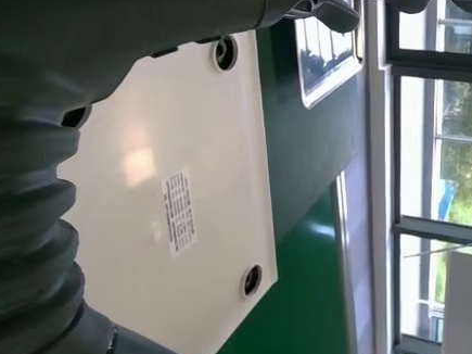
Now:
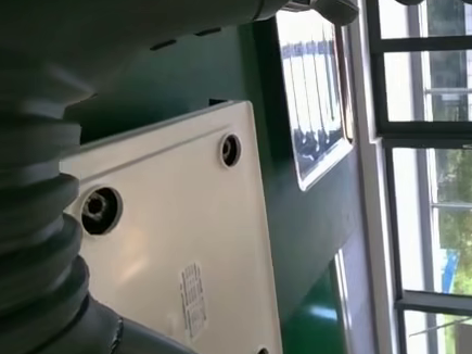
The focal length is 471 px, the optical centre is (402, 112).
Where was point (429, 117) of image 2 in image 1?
[440, 48]
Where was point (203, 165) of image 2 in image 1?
[196, 65]
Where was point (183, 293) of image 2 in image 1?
[168, 204]
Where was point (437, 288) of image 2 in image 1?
[434, 215]
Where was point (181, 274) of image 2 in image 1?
[167, 184]
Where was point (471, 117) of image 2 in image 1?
out of view
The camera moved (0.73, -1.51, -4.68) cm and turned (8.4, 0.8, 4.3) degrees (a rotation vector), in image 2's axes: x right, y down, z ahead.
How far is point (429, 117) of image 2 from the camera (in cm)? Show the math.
Match in image 1: (440, 48)
Lens distortion: small
Corrected for the turn = (440, 48) rotated by (-8.4, -0.8, -4.3) degrees = (431, 115)
Parallax in x = 431 - 429 = 2 px, too small to triangulate
Depth by eye ≈ 303.8 cm
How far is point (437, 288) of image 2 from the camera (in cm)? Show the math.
Match in image 1: (434, 215)
Lens distortion: small
Corrected for the turn = (434, 215) rotated by (-8.4, -0.8, -4.3) degrees = (439, 287)
Parallax in x = 439 - 437 = 2 px, too small to triangulate
Depth by eye ≈ 337.0 cm
